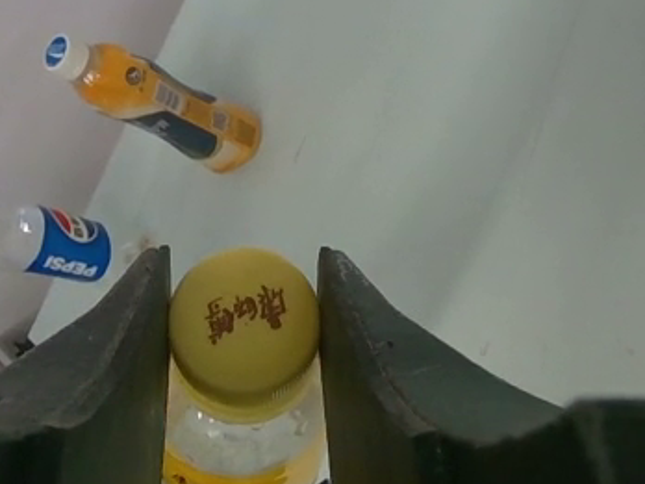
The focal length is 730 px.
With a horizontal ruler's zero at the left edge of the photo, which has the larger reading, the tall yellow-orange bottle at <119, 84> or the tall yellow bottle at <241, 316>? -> the tall yellow bottle
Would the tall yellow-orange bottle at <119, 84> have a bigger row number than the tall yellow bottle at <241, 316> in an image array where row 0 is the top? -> no
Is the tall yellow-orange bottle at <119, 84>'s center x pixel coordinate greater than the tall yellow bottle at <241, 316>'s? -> no
